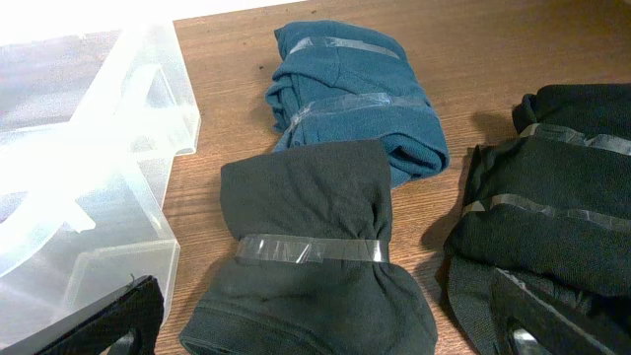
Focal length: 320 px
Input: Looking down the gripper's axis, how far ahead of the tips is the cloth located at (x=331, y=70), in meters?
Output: about 0.214 m
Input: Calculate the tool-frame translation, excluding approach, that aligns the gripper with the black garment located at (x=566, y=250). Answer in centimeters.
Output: 14.0 cm to the right / 3.9 cm down
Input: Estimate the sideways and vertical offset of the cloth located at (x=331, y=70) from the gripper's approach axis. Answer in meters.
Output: 0.015 m to the right / 0.040 m up
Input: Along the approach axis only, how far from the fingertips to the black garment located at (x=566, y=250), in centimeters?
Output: about 7.2 cm
